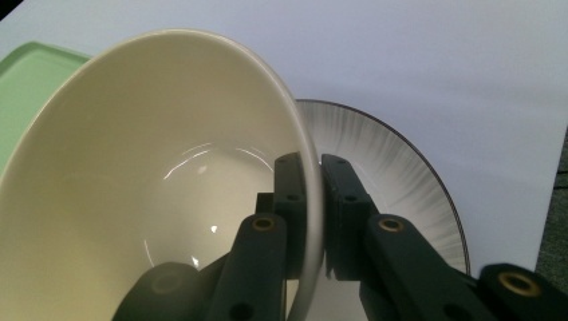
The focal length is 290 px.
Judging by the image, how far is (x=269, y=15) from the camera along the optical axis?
0.290 m

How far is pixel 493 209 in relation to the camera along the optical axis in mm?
159

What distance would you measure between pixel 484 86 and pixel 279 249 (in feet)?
0.636

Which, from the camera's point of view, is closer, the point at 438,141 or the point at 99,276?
the point at 99,276

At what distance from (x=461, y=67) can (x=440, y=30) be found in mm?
41

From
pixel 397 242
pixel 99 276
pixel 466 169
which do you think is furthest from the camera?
pixel 466 169

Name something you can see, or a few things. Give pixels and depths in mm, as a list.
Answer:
- plate (403,175): 161 mm
- bowl (135,161): 172 mm

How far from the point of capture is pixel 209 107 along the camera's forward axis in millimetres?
154

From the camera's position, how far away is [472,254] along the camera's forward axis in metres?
0.150

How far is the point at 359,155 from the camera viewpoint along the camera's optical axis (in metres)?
0.178

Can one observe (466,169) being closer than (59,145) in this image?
No

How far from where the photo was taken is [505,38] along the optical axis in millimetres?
199

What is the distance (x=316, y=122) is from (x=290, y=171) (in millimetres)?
106

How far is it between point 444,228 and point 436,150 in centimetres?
5.6

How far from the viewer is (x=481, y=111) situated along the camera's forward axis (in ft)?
0.594

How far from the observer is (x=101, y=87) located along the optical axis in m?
0.135

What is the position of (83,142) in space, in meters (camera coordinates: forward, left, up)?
(0.149, 0.103, 0.009)

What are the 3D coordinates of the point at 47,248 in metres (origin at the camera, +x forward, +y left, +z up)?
(0.135, 0.110, -0.041)
